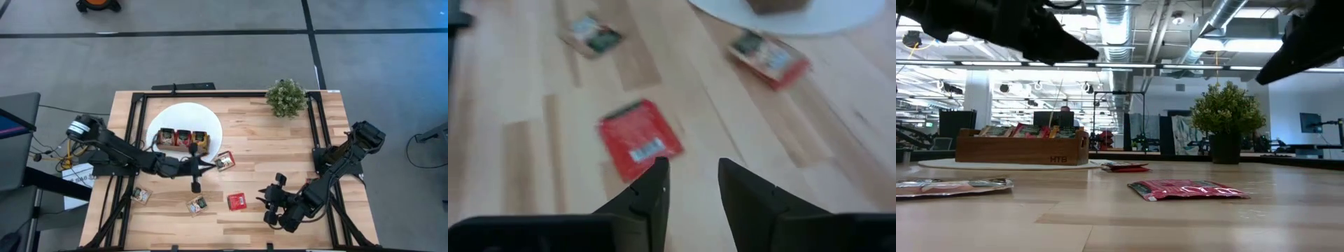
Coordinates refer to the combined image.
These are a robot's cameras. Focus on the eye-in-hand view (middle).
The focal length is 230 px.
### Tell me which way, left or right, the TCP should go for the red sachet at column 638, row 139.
left

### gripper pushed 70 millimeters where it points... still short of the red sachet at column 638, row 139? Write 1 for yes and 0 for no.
1

